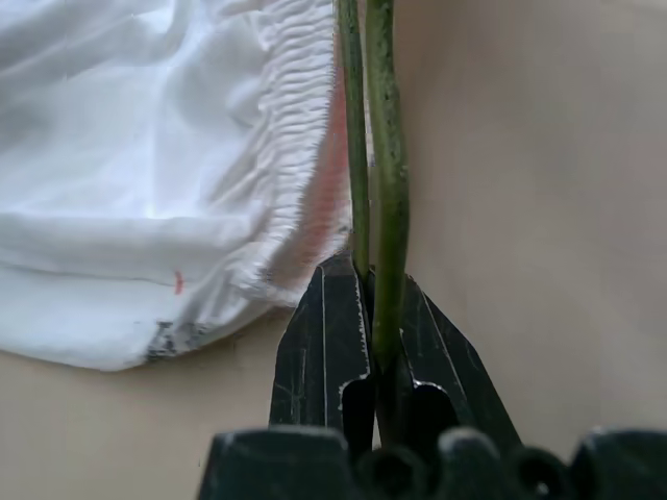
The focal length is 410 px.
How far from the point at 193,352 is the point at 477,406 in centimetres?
11.3

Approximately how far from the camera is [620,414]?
0.122 meters

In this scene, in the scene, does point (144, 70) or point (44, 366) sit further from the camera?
point (144, 70)

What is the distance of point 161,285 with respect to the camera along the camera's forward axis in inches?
6.40

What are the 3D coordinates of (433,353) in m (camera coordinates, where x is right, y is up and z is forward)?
(0.016, -0.016, 0.063)

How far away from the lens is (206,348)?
14.5cm

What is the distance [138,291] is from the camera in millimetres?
164

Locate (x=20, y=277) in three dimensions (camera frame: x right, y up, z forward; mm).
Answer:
(-136, -14, 180)

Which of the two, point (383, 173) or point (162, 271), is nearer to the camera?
point (383, 173)

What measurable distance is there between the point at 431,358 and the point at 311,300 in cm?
2.2

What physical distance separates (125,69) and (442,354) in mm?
235

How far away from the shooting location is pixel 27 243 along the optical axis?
0.181 metres

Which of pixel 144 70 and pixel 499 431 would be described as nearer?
pixel 499 431

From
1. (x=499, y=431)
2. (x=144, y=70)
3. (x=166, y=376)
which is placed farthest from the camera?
(x=144, y=70)

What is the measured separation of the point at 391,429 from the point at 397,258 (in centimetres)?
2.7

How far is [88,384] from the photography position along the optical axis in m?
0.146

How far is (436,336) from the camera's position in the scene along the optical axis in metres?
0.066

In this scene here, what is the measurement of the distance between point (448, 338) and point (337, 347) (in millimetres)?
19

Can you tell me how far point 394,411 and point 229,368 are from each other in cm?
9.0

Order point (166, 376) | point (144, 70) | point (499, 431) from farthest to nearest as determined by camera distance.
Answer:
point (144, 70), point (166, 376), point (499, 431)

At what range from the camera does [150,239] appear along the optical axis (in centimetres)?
16.4

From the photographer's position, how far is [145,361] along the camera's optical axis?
0.147 metres

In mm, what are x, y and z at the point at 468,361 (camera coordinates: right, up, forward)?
(22, -18, 63)
